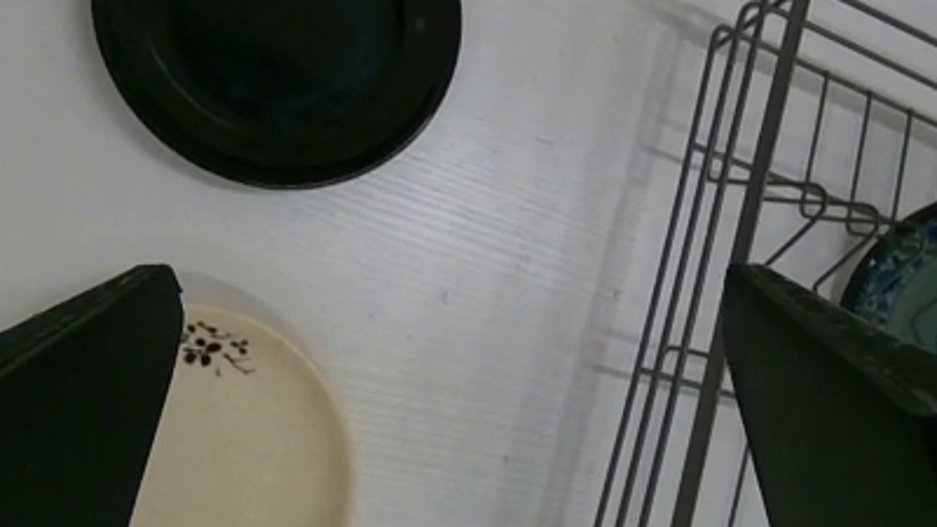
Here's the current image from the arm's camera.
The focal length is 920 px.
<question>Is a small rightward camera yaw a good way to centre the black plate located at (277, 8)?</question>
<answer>no</answer>
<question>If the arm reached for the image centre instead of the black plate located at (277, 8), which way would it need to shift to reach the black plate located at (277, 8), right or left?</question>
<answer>left</answer>
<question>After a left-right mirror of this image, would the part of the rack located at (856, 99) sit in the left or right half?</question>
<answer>left</answer>
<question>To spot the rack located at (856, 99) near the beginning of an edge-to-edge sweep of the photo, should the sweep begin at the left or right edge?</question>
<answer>right</answer>
